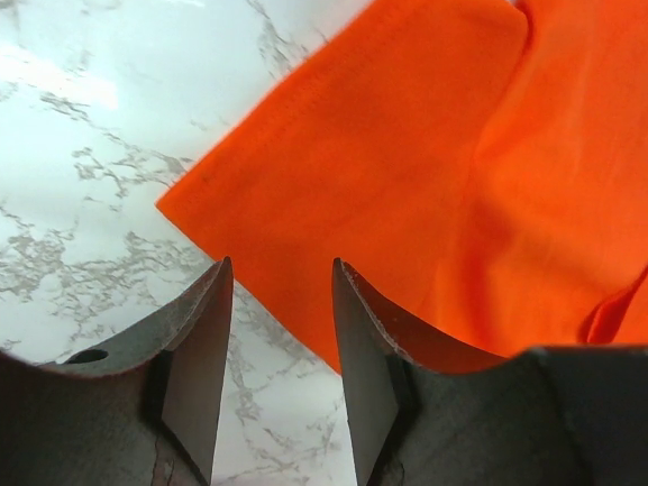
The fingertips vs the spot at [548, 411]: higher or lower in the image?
higher

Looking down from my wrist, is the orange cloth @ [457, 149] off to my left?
no

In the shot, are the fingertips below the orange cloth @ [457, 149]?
yes

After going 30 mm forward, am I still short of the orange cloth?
yes

